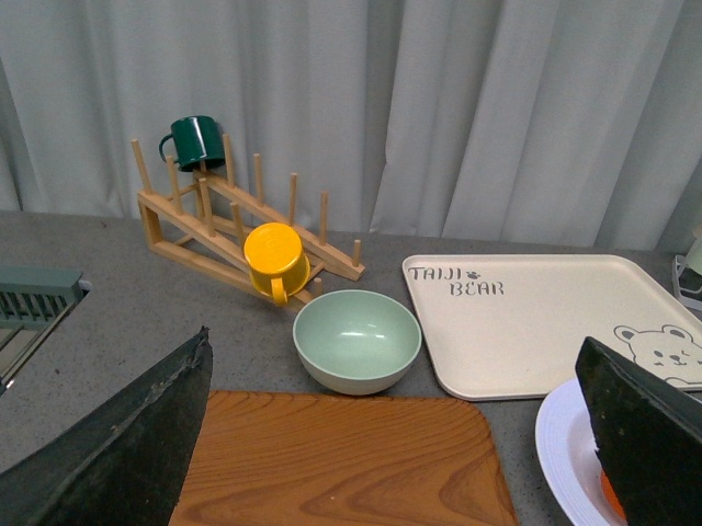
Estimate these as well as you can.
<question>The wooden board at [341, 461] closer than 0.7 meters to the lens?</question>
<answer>Yes</answer>
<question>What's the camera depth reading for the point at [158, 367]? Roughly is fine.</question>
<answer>0.08 meters</answer>
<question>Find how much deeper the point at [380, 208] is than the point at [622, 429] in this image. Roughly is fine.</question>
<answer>0.64 meters</answer>
